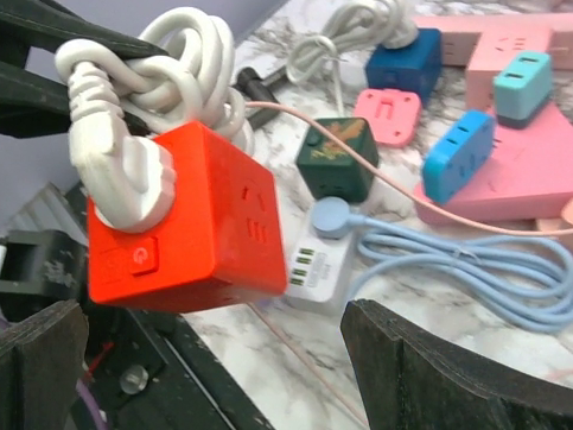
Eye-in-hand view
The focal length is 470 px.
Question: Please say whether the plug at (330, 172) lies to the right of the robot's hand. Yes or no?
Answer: yes

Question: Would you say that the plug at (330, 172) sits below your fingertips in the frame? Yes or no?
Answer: No.

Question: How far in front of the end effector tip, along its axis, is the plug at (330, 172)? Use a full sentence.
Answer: The fingertips would draw even with the plug at (330, 172) after a forward move of 23.0 cm.

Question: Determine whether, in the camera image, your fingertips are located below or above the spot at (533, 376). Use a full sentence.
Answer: The fingertips appear above the spot at (533, 376) in the camera image.

